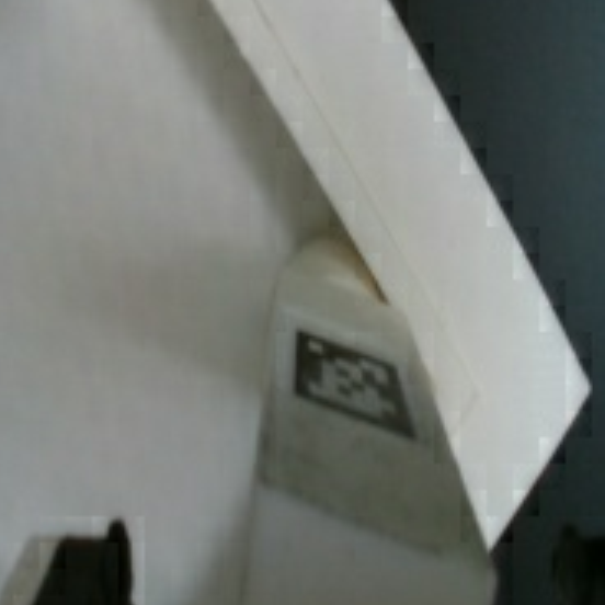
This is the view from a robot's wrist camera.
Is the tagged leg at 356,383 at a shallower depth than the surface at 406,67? yes
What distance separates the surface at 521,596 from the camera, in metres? 0.167 metres
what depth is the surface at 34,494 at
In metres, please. 0.161 metres
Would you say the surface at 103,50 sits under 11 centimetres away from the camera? no
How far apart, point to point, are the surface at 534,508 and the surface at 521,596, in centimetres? 1.8 centimetres
